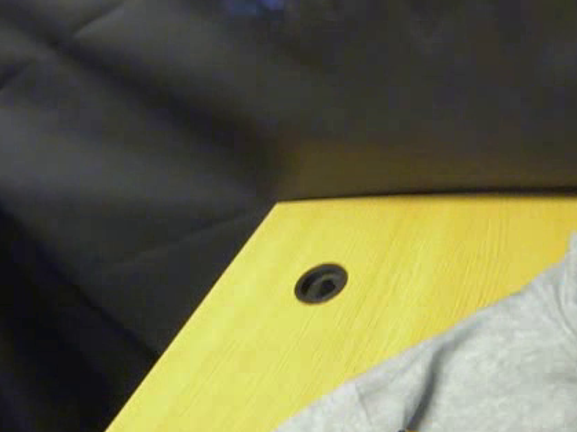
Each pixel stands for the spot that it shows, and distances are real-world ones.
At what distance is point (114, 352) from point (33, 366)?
165mm

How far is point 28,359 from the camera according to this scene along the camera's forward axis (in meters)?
0.680

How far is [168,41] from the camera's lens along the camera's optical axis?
16.15 inches

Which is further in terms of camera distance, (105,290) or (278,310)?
(105,290)

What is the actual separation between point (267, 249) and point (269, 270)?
0.144 feet

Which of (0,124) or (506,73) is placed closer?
(506,73)

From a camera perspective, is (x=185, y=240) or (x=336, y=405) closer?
(x=336, y=405)

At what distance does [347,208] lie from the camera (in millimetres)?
537

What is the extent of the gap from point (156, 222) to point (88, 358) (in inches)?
14.86

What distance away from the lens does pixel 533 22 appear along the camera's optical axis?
275mm

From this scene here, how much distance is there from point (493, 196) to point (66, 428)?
2.733 ft

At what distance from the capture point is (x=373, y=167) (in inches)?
18.32

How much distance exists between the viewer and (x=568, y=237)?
1.136 feet

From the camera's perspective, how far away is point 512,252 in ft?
1.207

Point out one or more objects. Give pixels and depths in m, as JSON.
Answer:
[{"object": "yellow table", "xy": [444, 238], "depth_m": 0.424}]

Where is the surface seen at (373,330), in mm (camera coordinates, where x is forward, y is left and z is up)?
(371, -75, -113)

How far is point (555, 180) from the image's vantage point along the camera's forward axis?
37.0 cm

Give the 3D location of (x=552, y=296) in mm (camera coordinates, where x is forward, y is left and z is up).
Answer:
(283, -198, -62)
